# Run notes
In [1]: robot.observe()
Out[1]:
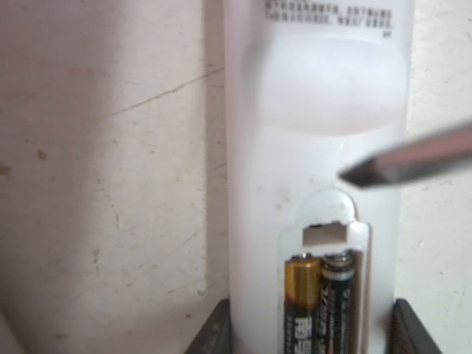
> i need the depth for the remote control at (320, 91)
68 millimeters
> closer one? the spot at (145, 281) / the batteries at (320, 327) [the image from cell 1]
The batteries at (320, 327)
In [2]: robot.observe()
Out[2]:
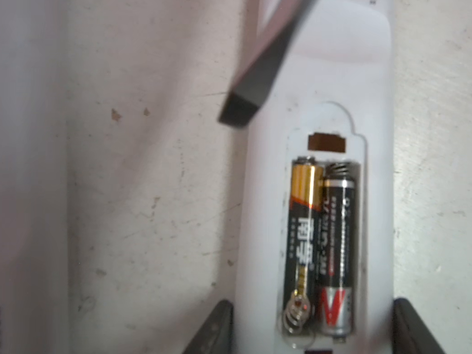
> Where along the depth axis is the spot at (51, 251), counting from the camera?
98 millimeters
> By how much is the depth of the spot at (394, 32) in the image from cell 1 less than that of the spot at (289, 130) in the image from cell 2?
26 millimeters
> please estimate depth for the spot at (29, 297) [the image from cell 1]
101 millimeters
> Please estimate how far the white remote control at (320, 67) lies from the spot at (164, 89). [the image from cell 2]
54 millimeters
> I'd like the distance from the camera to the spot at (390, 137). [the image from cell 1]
71 millimeters
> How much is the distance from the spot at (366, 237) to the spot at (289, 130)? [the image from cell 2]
38 millimeters
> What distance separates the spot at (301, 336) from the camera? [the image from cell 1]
82 millimeters
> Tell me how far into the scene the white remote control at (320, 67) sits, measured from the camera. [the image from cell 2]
90 millimeters
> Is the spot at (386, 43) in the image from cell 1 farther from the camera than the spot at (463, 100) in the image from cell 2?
No
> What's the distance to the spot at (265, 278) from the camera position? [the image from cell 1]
80 millimeters
